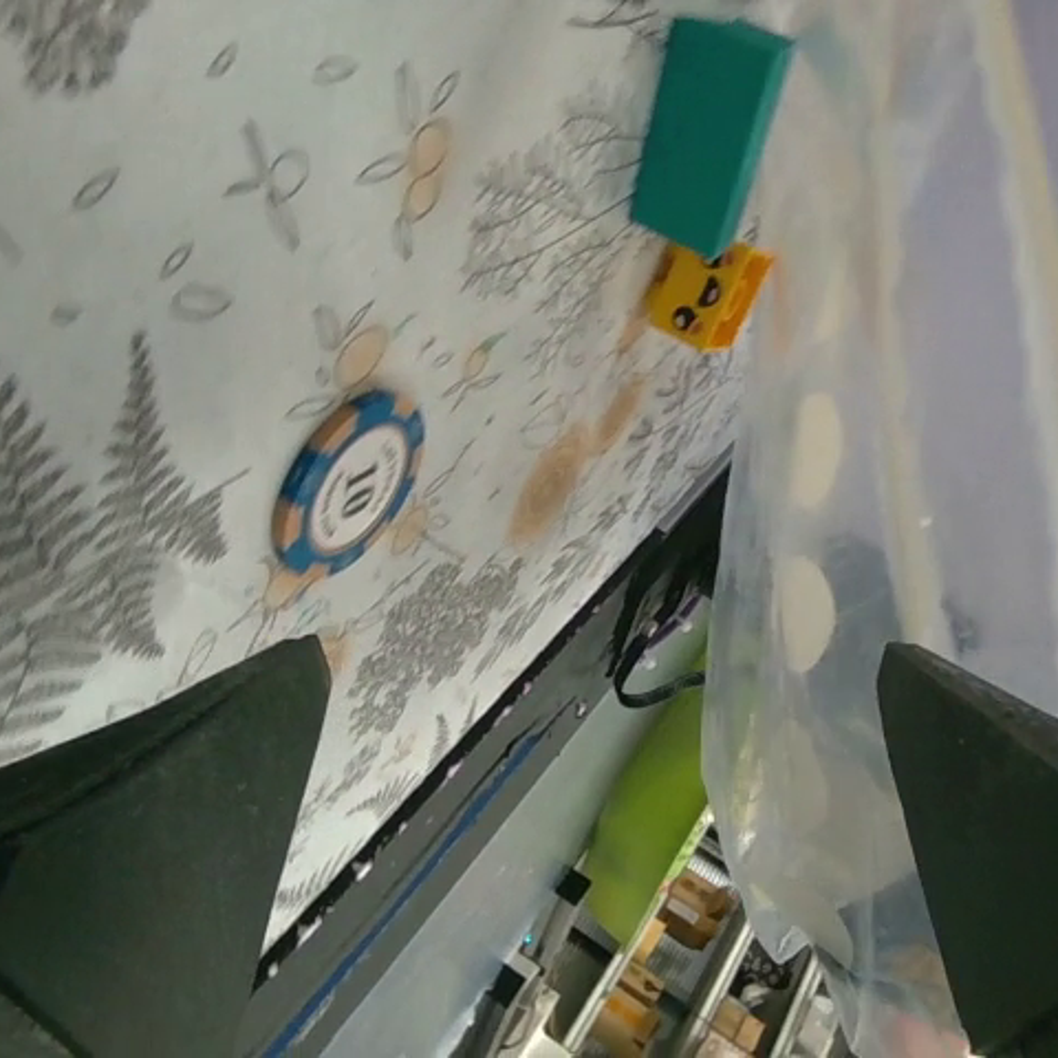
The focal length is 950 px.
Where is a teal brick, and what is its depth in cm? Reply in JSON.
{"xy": [726, 56], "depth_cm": 20.5}
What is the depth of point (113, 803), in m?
0.09
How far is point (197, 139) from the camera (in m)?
0.11
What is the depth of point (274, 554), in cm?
17.4
